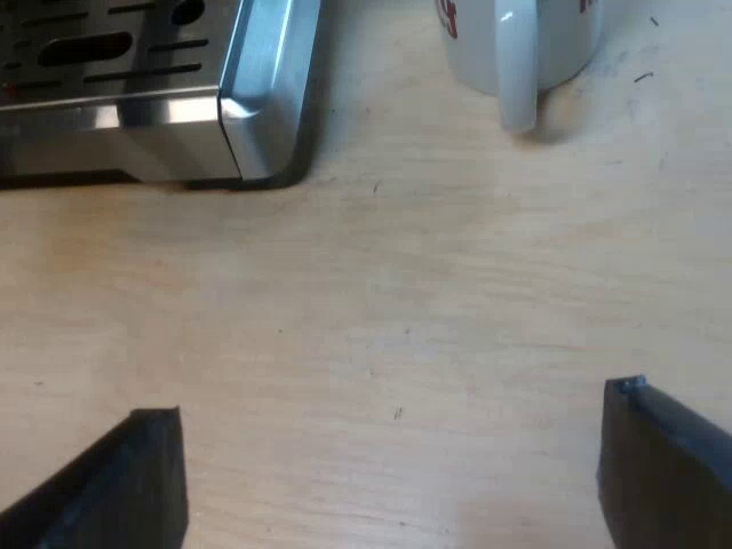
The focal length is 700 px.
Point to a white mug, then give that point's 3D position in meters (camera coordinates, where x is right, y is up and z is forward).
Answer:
[520, 52], at (0.059, 0.095, 0.285)

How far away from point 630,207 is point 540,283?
0.054m

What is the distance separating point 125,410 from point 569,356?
202 mm

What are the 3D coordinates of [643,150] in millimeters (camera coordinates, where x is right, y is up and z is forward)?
(123, 63, 325)

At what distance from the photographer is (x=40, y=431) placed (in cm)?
33.3

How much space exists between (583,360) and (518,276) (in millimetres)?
48

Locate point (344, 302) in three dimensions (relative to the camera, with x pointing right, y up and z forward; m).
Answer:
(-0.015, -0.007, 0.326)

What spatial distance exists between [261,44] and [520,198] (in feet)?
0.478

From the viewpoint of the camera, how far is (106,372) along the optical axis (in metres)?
0.339

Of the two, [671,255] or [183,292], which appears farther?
[183,292]

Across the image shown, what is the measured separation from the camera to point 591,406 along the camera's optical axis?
0.913 feet

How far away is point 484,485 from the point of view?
0.900 ft

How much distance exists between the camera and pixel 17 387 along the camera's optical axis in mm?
348

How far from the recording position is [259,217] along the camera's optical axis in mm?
361

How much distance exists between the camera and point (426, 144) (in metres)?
0.356

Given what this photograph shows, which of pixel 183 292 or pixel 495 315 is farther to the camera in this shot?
pixel 183 292

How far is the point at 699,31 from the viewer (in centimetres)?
34.8

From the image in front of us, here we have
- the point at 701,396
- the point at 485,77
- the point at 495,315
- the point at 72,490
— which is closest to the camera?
the point at 72,490
